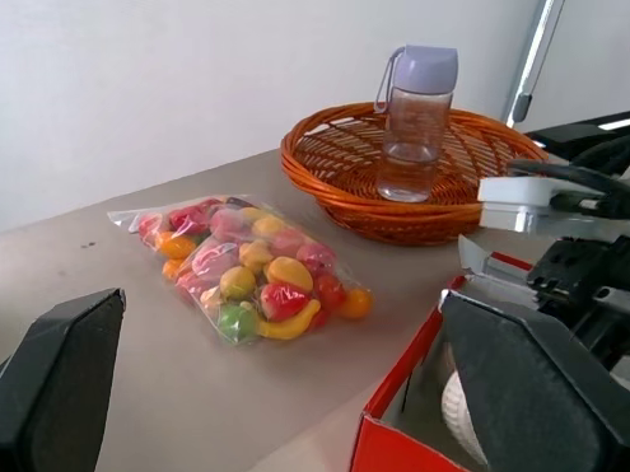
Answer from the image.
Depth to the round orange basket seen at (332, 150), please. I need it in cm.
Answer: 56.5
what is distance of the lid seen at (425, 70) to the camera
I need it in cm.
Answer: 43.8
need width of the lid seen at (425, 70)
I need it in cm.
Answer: 5.3
